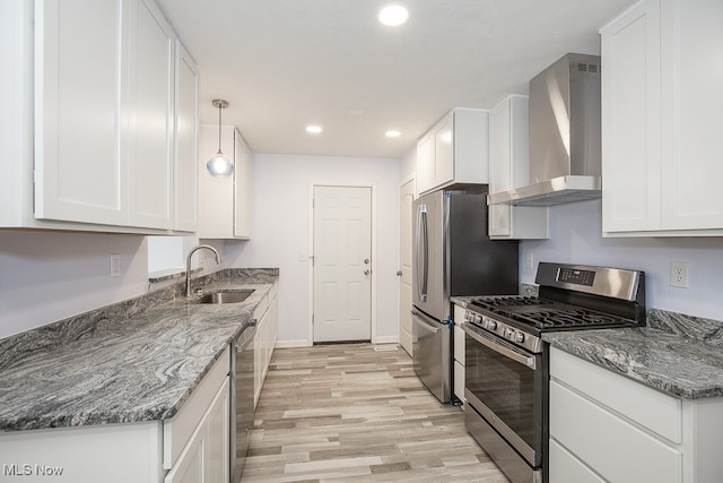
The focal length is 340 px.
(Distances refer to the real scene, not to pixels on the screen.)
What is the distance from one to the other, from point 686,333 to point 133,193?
99.6 inches

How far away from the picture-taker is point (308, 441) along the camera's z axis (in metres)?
2.27

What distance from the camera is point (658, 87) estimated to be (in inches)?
56.4

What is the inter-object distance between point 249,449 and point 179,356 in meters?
1.30

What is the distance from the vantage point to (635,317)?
1.77m

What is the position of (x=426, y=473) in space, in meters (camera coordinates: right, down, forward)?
(0.38, 1.35, 1.96)

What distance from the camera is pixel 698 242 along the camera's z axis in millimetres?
1578

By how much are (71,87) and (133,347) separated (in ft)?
3.13

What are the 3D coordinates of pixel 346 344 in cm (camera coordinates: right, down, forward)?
(-20, 135, 441)

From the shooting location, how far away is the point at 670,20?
138cm

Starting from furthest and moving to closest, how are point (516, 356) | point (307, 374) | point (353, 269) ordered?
point (353, 269)
point (307, 374)
point (516, 356)

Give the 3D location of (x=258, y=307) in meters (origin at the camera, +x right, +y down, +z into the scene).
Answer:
(-0.79, 0.50, 2.57)

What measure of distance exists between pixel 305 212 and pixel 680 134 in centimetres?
359

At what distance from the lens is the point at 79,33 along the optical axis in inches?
39.6

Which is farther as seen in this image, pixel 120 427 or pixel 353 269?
pixel 353 269

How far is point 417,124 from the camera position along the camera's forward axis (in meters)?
3.21

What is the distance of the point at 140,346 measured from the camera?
1.37 metres

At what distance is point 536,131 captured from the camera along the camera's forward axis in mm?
2160

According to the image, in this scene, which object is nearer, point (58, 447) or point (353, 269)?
point (58, 447)

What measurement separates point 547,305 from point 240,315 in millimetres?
1988

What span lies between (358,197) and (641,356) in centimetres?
352

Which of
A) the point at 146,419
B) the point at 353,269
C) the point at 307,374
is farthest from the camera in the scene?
the point at 353,269

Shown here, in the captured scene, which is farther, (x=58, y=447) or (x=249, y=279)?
(x=249, y=279)
